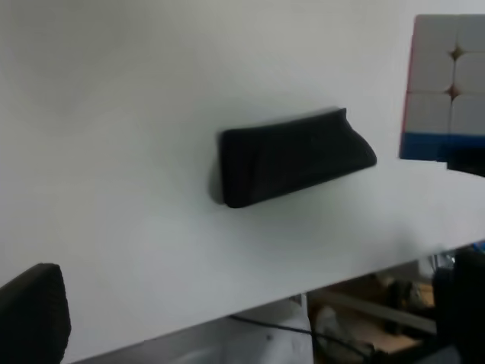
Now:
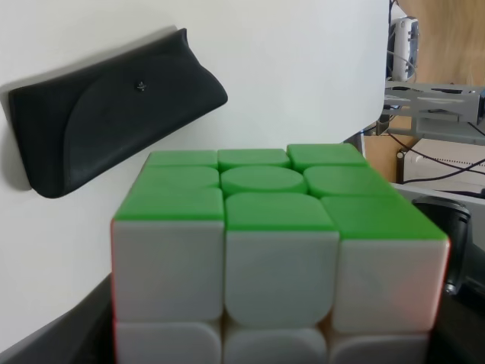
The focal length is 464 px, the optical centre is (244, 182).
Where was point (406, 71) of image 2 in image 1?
out of view
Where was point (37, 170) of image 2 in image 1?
[232, 188]
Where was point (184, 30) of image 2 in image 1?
[345, 109]
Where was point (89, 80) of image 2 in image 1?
[274, 130]
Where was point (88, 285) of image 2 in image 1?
[251, 299]
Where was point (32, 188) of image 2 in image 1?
[225, 203]
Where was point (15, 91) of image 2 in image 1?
[226, 131]
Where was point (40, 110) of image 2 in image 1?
[240, 144]
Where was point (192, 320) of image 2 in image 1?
moved
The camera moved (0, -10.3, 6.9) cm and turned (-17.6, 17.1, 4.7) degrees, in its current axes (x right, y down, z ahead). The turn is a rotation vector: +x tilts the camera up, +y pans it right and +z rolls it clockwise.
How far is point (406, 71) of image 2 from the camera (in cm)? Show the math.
In image 1: out of view, so can't triangulate
Depth ~ 132.3 cm
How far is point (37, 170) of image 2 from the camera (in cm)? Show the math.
In image 1: (232, 188)
Lens distortion: small
With the camera's turn undone = (232, 188) rotated by (17.6, -17.1, -4.7) degrees = (77, 44)
Parallax in y = 44 - 170 = -126 px
Pixels from centre = 44 - 182 = -138 px
Depth = (focal length * move down - pixels from centre * move ahead) / parallax = (464 * (-10.3) - (-138) * 6.9) / (-126) = (-4779.2 - (-952.2)) / (-126) = -3827 / (-126) = 30.4 cm
